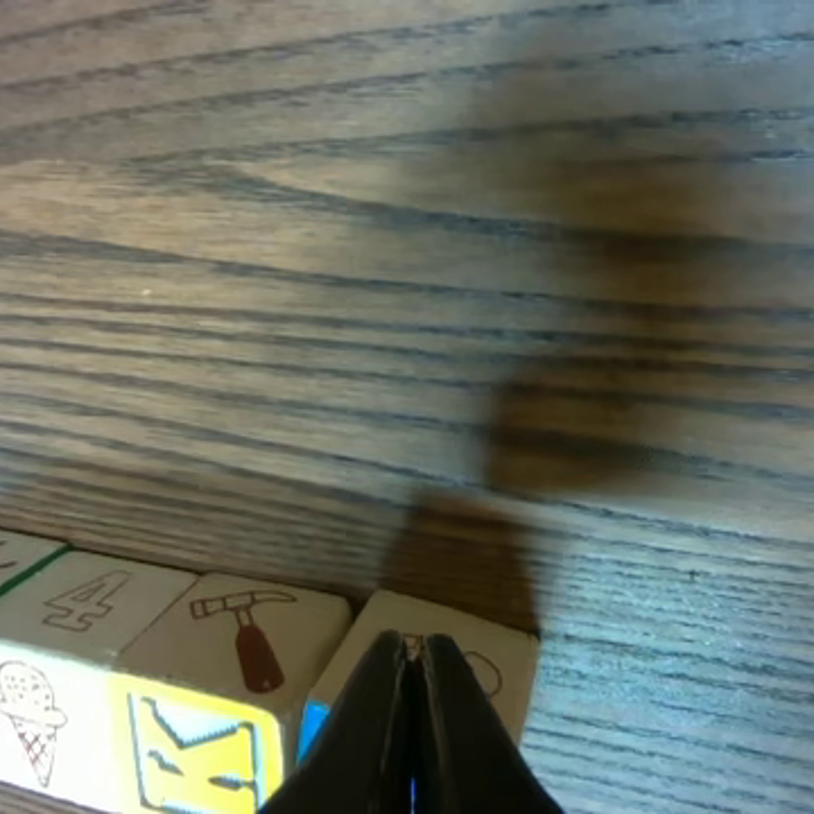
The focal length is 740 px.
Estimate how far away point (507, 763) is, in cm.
6.1
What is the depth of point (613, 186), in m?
0.099
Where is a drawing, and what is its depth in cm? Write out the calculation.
Location: (26, 693)
Edges: (5, 662), (54, 754)
Apparent span = sqrt((54 - 5)^2 + (754 - 662)^2) = 104 px
Actual span: about 1.7 cm
Distance = focal length * actual span / apparent span = 740 * 1.7 / 104 = 12.1 cm
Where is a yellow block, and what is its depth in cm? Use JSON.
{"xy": [197, 742], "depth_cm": 10.8}
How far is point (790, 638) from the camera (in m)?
0.110
